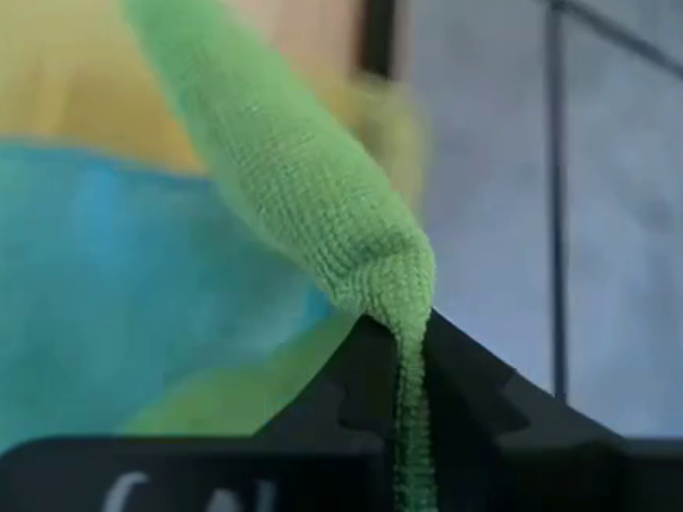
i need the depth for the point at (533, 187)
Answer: 1.715 metres
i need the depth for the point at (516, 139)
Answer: 1.700 metres
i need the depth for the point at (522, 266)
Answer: 1.638 metres
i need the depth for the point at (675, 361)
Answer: 1.989 metres
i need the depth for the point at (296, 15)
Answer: 0.296 metres
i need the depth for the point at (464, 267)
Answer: 1.518 metres
